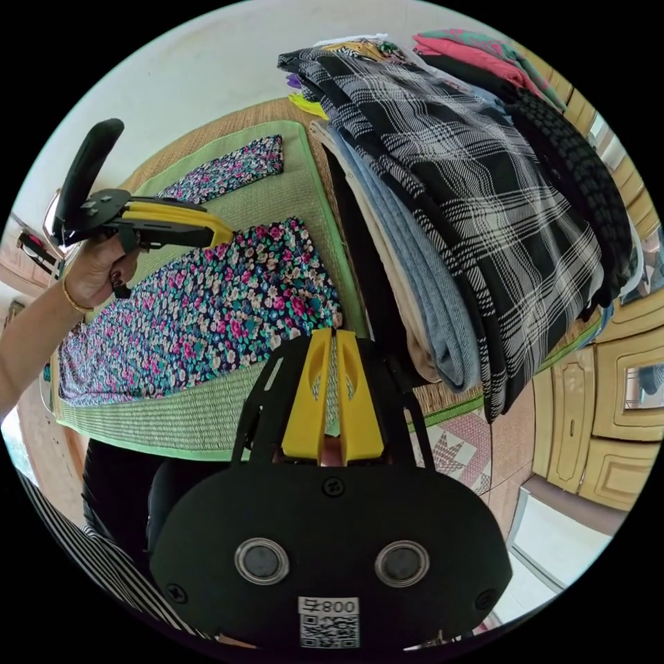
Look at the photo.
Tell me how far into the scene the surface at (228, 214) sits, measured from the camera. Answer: 8.6 in
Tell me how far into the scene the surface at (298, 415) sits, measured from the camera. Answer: 2.7 in
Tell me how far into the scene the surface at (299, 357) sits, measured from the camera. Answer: 3.7 in
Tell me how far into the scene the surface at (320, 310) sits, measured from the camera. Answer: 7.2 in
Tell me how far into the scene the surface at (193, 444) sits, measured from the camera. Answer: 6.8 in
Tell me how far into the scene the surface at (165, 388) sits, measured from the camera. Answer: 7.3 in
